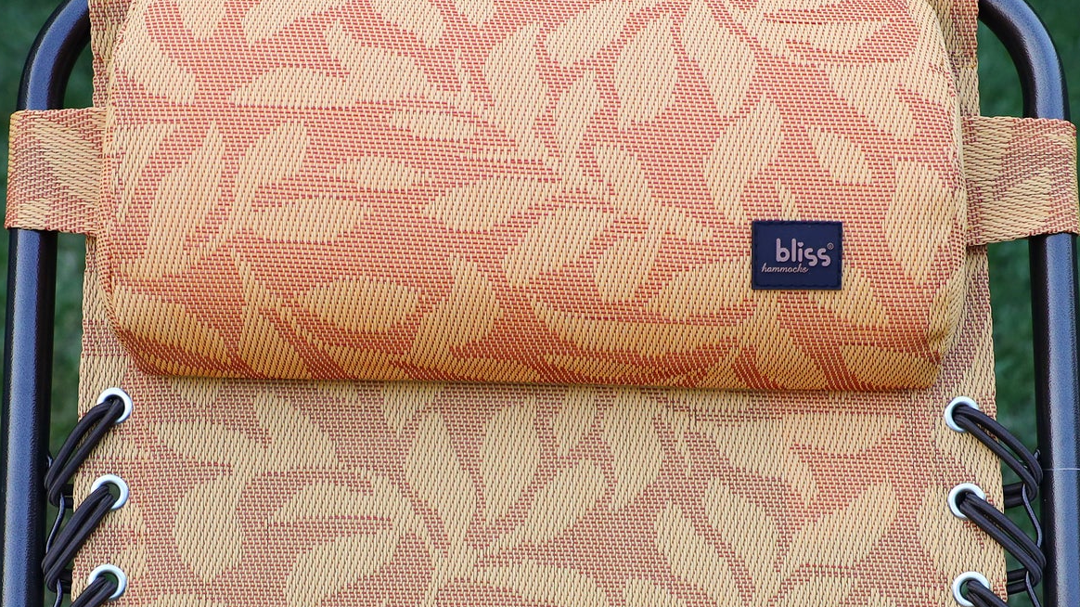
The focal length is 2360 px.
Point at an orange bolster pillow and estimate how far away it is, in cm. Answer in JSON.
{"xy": [534, 174], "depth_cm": 122.3}
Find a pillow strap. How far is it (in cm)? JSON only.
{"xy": [1019, 177], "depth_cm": 129.2}
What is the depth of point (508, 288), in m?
1.226
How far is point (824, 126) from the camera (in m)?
1.226
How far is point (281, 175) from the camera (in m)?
1.223
